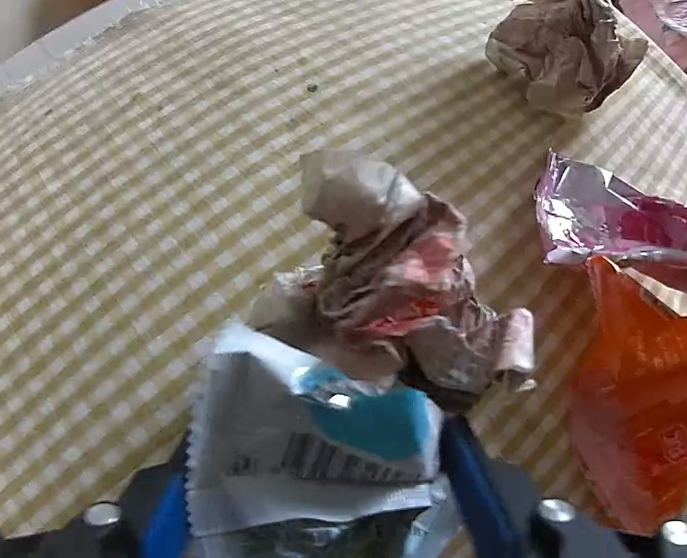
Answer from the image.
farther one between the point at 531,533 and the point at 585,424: point at 585,424
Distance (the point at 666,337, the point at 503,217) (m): 0.082
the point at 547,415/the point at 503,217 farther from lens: point at 503,217
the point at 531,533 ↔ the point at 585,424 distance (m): 0.093
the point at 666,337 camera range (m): 0.129
